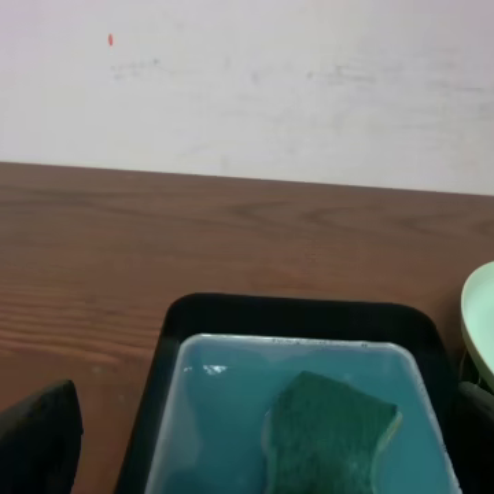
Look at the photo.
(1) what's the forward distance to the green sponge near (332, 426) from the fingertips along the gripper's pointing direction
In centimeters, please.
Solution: 11.0 centimeters along the approach axis.
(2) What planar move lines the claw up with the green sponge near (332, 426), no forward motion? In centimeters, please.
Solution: Translate 3.9 centimeters right and 12.8 centimeters down.
